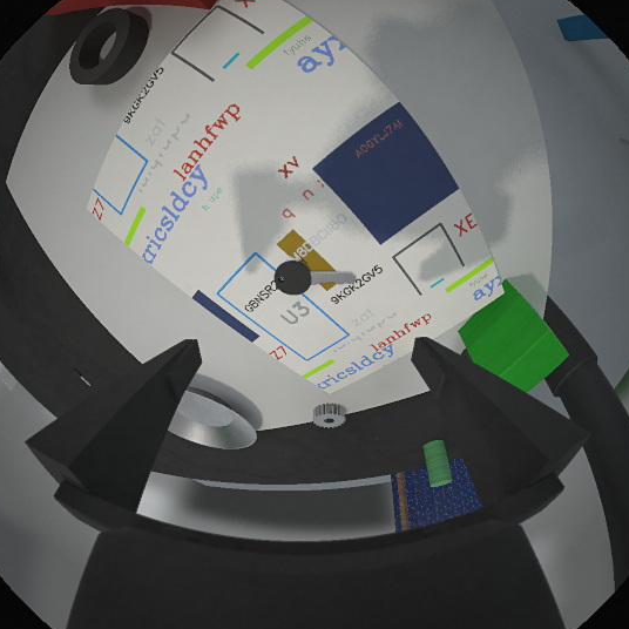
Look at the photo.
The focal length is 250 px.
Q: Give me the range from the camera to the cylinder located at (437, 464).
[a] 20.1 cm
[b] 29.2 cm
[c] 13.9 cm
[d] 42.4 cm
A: b
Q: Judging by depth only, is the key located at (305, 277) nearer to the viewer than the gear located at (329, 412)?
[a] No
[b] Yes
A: b
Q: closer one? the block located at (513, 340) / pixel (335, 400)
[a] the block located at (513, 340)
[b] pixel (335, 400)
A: a
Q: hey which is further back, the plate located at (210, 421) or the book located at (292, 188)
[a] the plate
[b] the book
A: a
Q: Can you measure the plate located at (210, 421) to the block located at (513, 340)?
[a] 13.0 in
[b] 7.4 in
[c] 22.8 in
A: a
